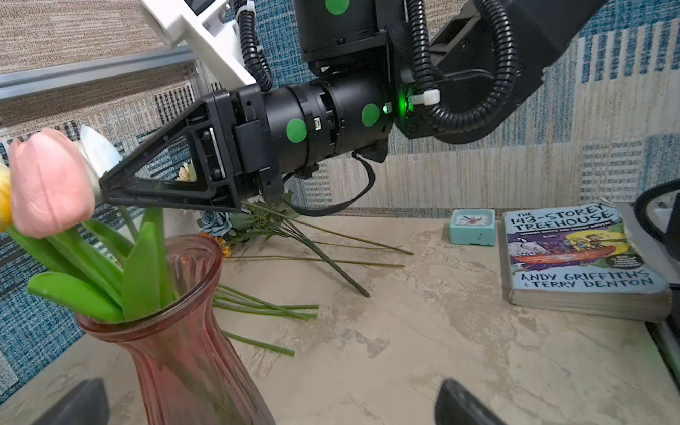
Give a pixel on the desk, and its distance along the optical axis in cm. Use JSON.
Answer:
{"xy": [405, 342], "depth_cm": 43.5}

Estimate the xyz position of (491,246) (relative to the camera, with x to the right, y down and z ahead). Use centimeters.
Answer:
(22.1, 4.7, 58.5)

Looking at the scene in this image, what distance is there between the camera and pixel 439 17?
0.60 meters

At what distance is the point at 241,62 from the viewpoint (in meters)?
0.21

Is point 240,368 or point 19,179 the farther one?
point 240,368

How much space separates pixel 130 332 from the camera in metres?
0.17

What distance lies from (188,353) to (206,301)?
0.113 ft

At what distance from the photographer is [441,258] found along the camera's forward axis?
1.885 feet

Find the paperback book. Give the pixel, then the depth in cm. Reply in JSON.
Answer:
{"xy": [580, 261], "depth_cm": 48.8}

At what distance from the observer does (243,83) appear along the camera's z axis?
8.34 inches

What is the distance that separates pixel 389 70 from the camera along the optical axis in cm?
25.4

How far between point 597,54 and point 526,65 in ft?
1.37

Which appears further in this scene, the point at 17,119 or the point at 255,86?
the point at 17,119

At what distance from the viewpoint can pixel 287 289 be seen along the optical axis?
54.9cm

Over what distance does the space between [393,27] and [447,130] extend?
0.243 ft

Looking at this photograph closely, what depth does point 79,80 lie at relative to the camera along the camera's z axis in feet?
1.55

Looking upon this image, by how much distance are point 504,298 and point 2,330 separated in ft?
2.31

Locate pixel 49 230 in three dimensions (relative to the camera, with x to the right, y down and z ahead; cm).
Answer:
(-12.9, 0.8, 13.0)

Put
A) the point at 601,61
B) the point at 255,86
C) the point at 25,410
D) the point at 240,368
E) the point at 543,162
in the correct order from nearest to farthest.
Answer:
the point at 255,86, the point at 240,368, the point at 25,410, the point at 601,61, the point at 543,162
